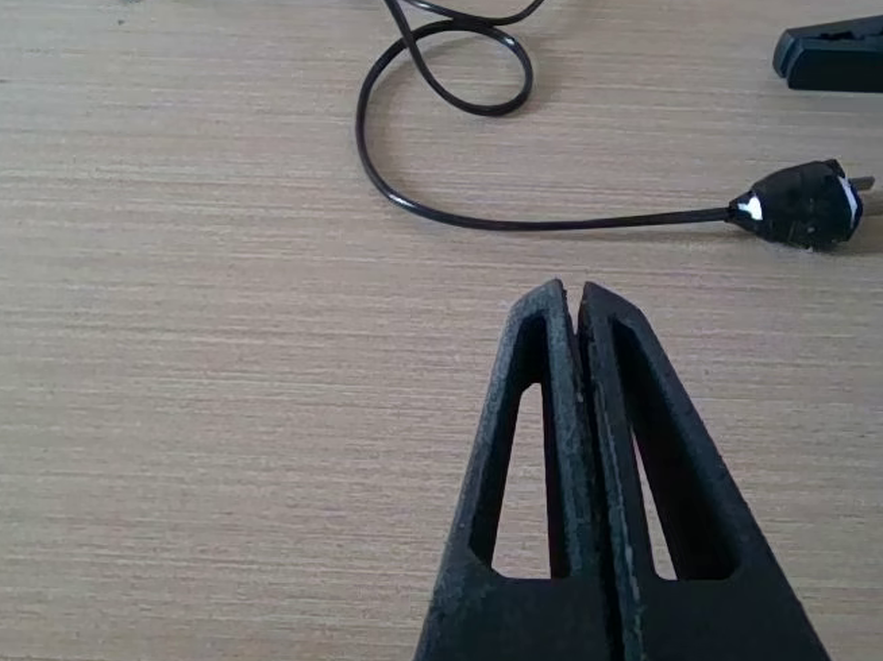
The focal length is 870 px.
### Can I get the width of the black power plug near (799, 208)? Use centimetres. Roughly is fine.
3 centimetres, roughly.

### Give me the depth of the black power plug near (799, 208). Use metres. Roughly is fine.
The black power plug near (799, 208) sits about 0.34 metres away.

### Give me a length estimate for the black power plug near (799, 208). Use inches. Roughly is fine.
It measures roughly 2 inches.

